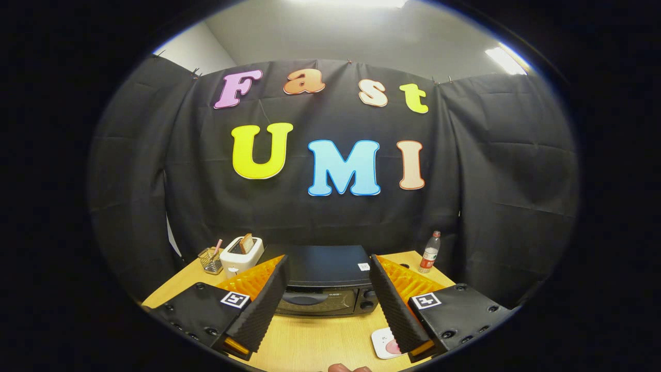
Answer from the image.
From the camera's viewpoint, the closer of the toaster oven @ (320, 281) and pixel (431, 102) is the toaster oven @ (320, 281).
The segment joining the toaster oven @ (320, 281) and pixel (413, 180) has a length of 76.7 cm.
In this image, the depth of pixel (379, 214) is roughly 82.6 cm.
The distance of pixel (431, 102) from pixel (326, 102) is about 77.2 cm.
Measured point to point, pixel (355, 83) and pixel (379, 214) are 86.4 cm apart.
